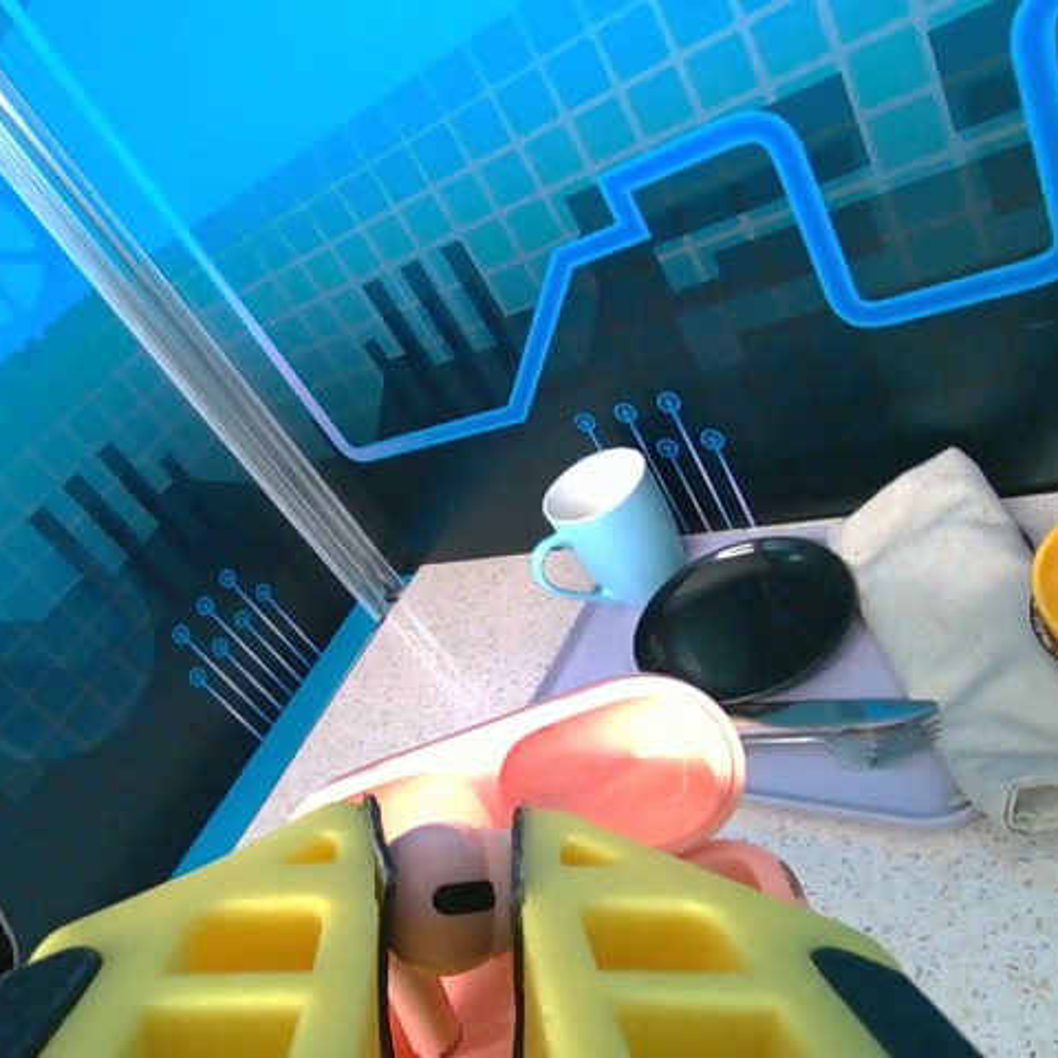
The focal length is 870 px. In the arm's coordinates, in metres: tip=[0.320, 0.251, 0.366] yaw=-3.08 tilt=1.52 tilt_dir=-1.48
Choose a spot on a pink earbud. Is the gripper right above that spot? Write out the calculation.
Pink earbud: at (448, 891)
Where the gripper would land: (452, 858)
Offset right in the picture ~ 0.002 m
Offset up in the picture ~ -0.009 m
Picture right, in the arm's axes = (cos(yaw), sin(yaw)) = (cos(-3.08), sin(-3.08)) = (-0.998, -0.062)
Picture up, in the arm's axes = (-sin(yaw), cos(yaw)) = (0.062, -0.998)
Move = offset right * picture right + offset up * picture up = 0.002 * (-0.998, -0.062) + (-0.009) * (0.062, -0.998) = (-0.003, 0.009) m
Target = tip + move = (0.320, 0.251) + (-0.003, 0.009) = (0.317, 0.260) m
Length of the move = sqrt((-0.003)**2 + 0.009**2) = 0.009 m
Lined up (within 0.02 m)? 0.009 < 0.02, so yes
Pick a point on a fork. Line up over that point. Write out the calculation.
Fork: at (865, 750)
Where the gripper would land: (452, 858)
Offset right in the picture ~ 0.057 m
Offset up in the picture ~ 0.286 m
Picture right, in the arm's axes = (cos(yaw), sin(yaw)) = (cos(-3.08), sin(-3.08)) = (-0.998, -0.062)
Picture up, in the arm's axes = (-sin(yaw), cos(yaw)) = (0.062, -0.998)
Move = offset right * picture right + offset up * picture up = 0.057 * (-0.998, -0.062) + 0.286 * (0.062, -0.998) = (-0.039, -0.289) m
Target = tip + move = (0.320, 0.251) + (-0.039, -0.289) = (0.281, -0.038) m
Length of the move = sqrt((-0.039)**2 + (-0.289)**2) = 0.292 m
Lined up to begin with (within 0.02 m)? 0.292 >= 0.02, so no
